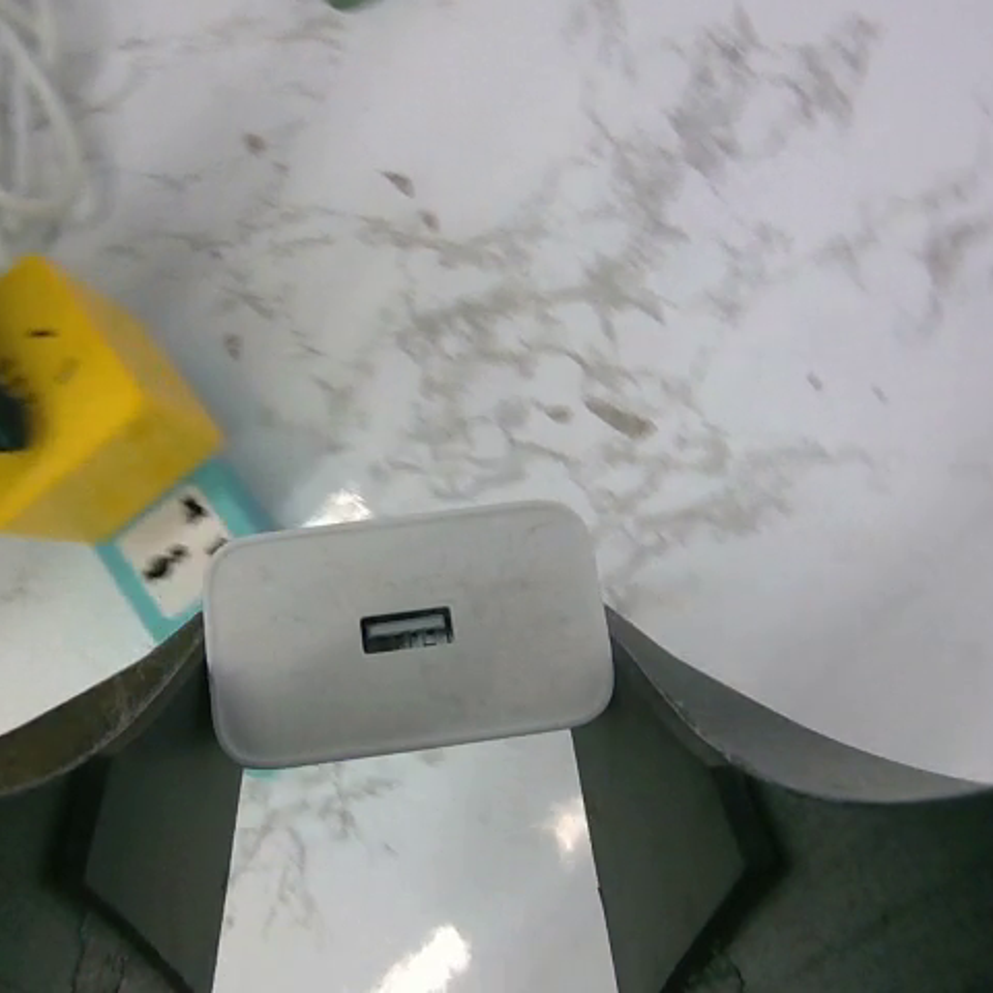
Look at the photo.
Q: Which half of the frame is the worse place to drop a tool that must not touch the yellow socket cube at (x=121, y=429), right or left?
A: left
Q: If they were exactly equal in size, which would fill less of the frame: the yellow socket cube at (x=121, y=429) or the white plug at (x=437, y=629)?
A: the yellow socket cube
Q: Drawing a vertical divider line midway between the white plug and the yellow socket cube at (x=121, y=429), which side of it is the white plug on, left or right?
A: right
